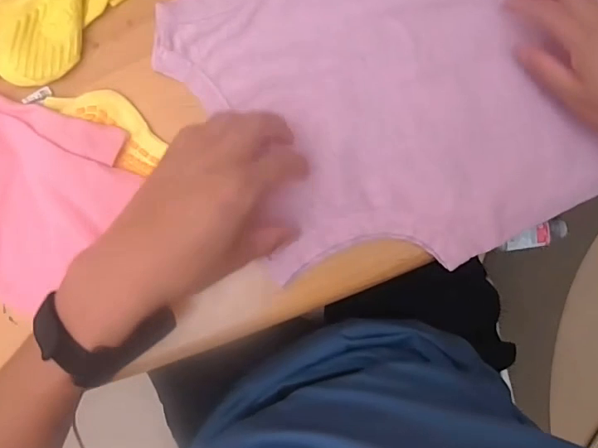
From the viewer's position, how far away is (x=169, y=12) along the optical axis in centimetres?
37.9

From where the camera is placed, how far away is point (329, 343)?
501mm

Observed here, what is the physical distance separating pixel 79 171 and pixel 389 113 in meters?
0.240

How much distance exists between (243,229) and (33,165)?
201 mm

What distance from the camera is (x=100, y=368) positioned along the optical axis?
0.300 meters

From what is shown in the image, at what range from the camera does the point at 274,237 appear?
0.341 metres

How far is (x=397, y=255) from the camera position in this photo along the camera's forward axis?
38.9 centimetres

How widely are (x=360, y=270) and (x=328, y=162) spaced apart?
0.277ft

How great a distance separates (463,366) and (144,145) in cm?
35.4

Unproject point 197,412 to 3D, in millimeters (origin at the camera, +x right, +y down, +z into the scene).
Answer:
(-109, 211, 535)

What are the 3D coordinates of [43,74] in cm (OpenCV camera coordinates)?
(-20.4, -12.7, 36.9)

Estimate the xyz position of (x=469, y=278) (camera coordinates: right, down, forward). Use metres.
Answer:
(0.219, 0.067, 0.628)

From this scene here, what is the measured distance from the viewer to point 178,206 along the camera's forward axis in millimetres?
288

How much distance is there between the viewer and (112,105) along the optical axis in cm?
37.5

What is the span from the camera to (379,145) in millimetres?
380

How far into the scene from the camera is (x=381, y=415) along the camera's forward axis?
0.354 meters

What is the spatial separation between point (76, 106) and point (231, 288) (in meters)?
0.191
